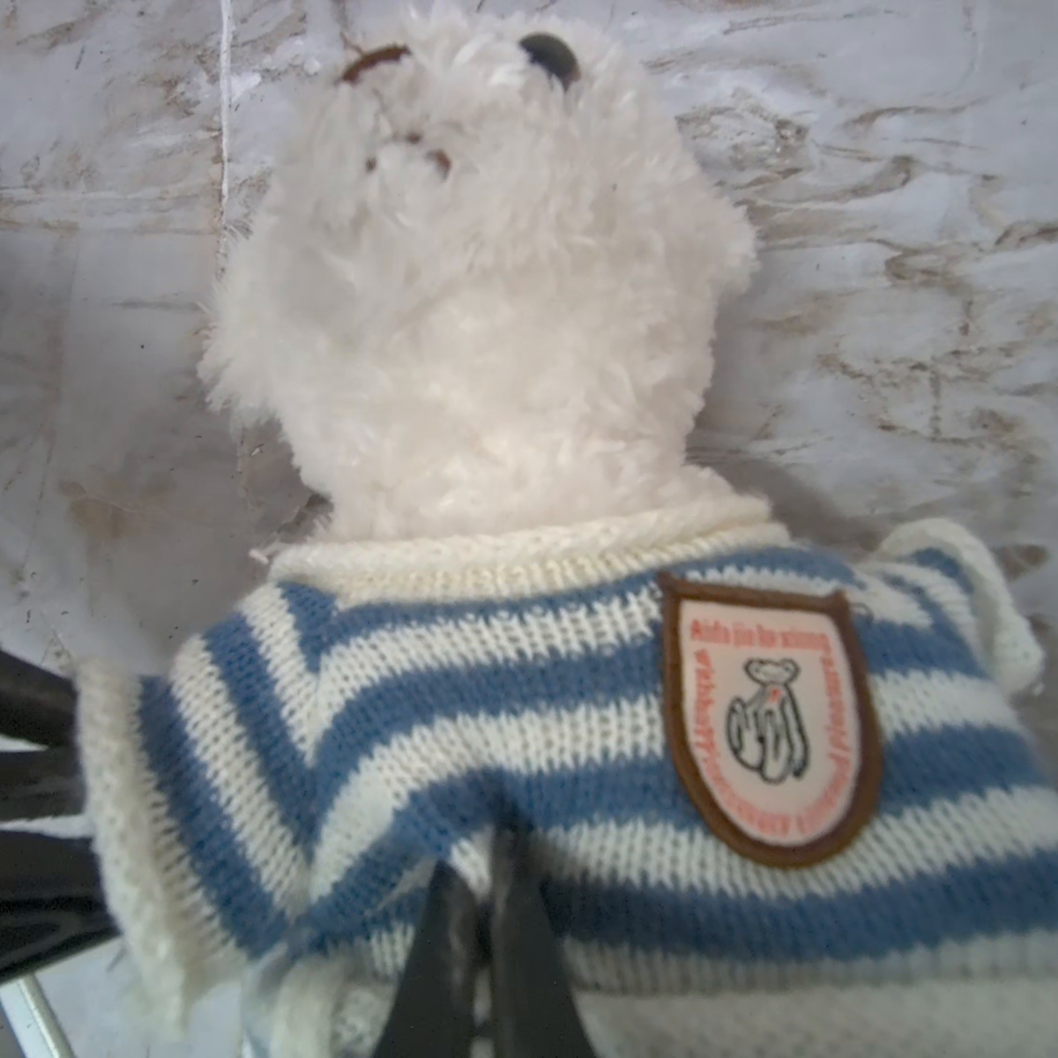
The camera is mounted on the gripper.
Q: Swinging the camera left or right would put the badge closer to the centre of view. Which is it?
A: right
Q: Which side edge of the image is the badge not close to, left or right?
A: left
